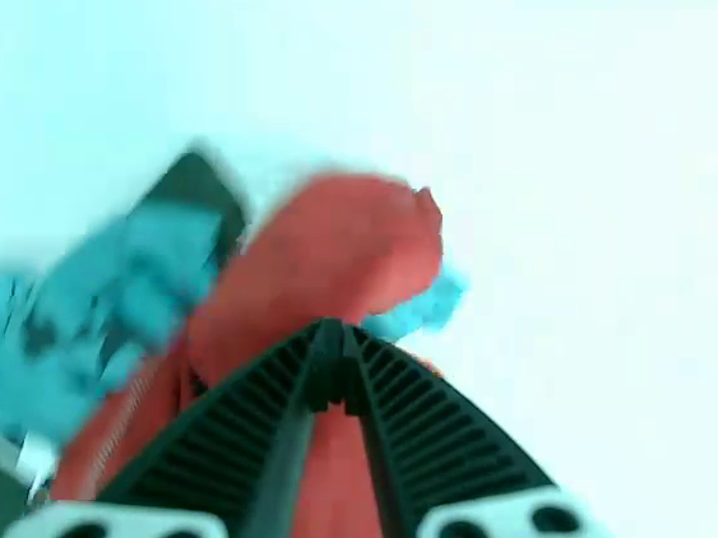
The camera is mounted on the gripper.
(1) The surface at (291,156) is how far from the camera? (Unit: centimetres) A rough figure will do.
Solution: 33 cm
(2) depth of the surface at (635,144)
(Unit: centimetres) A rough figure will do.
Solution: 30 cm
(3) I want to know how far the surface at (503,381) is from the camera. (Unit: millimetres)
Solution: 307 mm
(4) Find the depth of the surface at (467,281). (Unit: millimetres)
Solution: 313 mm
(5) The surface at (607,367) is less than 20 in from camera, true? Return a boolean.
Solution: True
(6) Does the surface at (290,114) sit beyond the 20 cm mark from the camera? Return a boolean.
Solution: True
